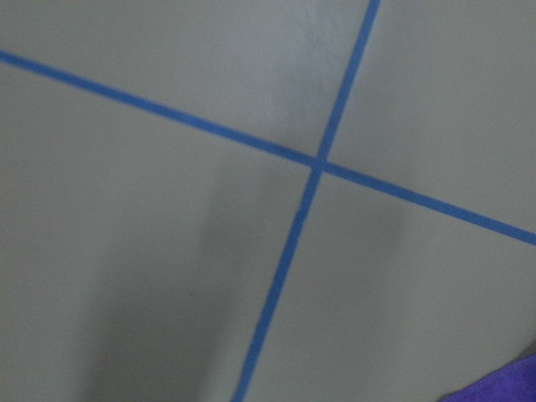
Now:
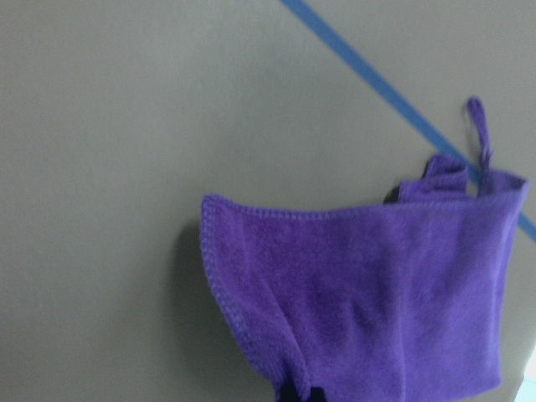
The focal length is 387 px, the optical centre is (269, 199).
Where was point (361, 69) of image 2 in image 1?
[511, 230]
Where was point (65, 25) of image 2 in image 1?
[342, 278]
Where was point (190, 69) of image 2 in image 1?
[410, 275]
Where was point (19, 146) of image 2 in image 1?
[342, 353]
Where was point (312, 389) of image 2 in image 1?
out of view
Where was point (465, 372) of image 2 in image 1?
out of view
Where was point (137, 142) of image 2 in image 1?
[397, 330]
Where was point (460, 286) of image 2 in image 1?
out of view
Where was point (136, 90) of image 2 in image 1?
[387, 299]
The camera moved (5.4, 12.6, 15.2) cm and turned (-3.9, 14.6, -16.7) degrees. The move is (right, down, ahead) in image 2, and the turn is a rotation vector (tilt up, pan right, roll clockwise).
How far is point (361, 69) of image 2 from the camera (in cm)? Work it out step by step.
Same point in image 1: (511, 230)
Lens distortion: small
Without the rotation = (511, 230) rotated by (3.9, -14.6, 16.7) degrees = (378, 249)
Parallax in y = 249 - 69 = 180 px
Pixels from centre = 249 - 199 = 50 px
Depth = (focal length × move down - pixels from centre × move ahead) / parallax = (387 × 12.6 - 50 × 15.2) / 180 = (4876.2 - 760) / 180 = 4116.2 / 180 = 22.9 cm
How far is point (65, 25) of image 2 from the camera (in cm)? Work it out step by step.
Same point in image 1: (342, 278)
Lens distortion: small
Without the rotation = (342, 278) rotated by (3.9, -14.6, 16.7) degrees = (222, 254)
Parallax in y = 254 - 25 = 229 px
Pixels from centre = 254 - 199 = 55 px
Depth = (focal length × move down - pixels from centre × move ahead) / parallax = (387 × 12.6 - 55 × 15.2) / 229 = (4876.2 - 836) / 229 = 4040.2 / 229 = 17.6 cm
